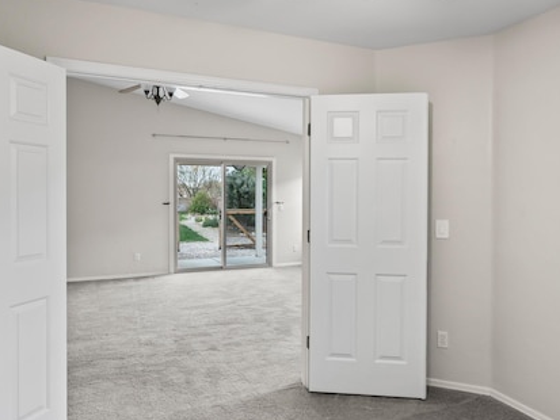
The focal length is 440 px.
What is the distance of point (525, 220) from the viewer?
2709mm

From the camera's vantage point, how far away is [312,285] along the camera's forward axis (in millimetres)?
3022

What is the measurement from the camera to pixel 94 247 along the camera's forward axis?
6.83m

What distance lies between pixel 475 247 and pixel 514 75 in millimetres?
1152

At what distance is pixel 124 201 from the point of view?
7.04 meters

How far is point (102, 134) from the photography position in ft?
22.6

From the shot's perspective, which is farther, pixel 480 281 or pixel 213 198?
pixel 213 198

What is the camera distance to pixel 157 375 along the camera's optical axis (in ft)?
10.8

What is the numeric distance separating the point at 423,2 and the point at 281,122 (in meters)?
5.07

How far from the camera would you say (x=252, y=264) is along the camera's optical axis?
801 centimetres

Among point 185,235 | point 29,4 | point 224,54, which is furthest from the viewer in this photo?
point 185,235

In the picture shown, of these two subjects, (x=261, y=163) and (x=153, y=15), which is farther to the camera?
(x=261, y=163)

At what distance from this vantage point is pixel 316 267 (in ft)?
9.82

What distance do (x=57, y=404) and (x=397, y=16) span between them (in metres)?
2.90

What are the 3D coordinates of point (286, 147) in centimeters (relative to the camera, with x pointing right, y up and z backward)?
(13, 120, -822)

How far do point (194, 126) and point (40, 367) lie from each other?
18.8 feet

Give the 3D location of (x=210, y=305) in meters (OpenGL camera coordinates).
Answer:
(-0.85, -1.17, -5.43)

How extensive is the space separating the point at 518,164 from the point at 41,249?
9.18ft

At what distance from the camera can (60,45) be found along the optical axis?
7.93 ft

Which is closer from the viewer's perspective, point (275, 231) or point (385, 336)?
point (385, 336)

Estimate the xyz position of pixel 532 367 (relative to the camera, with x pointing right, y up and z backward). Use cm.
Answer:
(155, -96, -269)

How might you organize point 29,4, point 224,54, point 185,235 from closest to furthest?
point 29,4 < point 224,54 < point 185,235

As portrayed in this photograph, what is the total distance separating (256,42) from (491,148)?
1731mm
